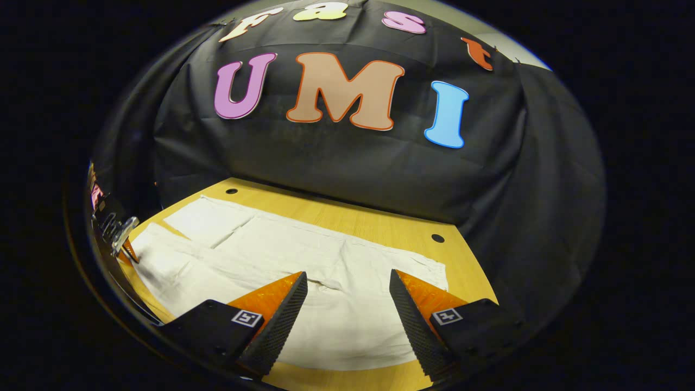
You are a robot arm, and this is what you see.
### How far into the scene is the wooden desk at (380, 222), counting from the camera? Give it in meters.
Somewhere near 0.586 meters.

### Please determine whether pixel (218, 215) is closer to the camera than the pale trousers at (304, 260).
no

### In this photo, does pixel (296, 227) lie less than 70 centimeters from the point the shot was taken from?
yes

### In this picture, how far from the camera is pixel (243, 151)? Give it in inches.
I'd estimate 21.3 inches.

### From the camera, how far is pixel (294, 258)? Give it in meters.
I'd estimate 0.344 meters.

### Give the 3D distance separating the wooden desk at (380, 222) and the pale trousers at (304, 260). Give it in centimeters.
Around 32.3 centimeters.

